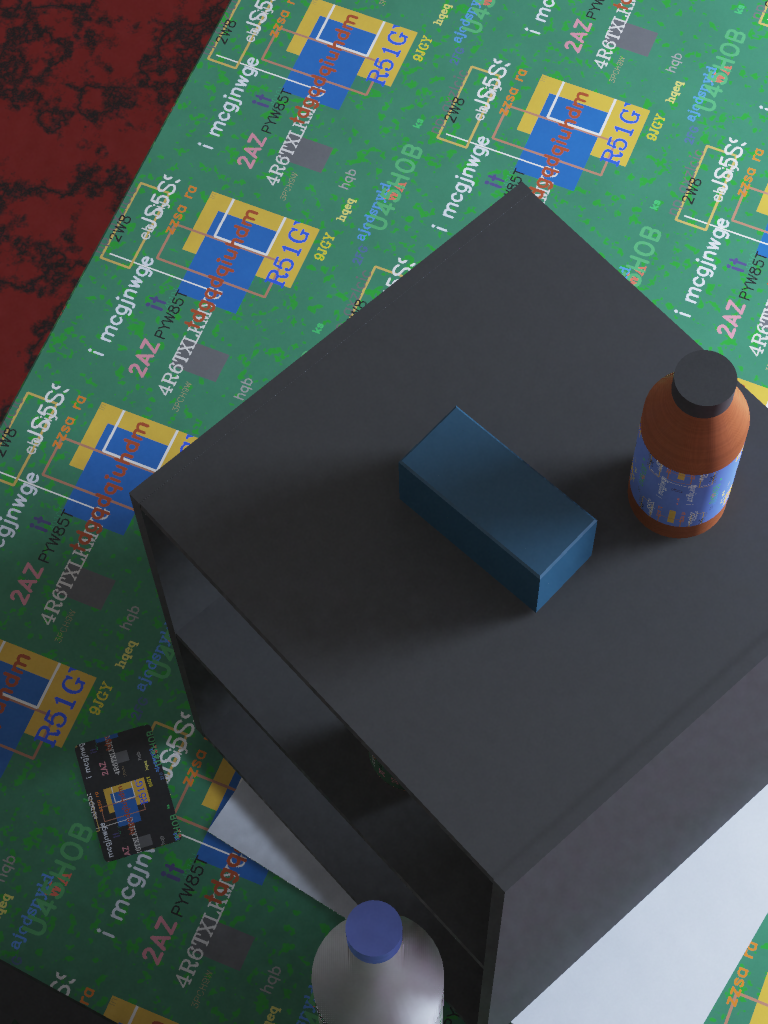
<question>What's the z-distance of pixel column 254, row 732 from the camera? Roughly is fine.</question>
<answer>5 feet</answer>
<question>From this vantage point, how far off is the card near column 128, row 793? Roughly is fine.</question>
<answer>5 feet</answer>
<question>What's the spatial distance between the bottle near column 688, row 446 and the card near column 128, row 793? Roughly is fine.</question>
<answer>2 feet</answer>
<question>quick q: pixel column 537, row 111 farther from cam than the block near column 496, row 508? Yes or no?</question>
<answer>yes</answer>
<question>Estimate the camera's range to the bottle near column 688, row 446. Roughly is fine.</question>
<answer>4 feet</answer>
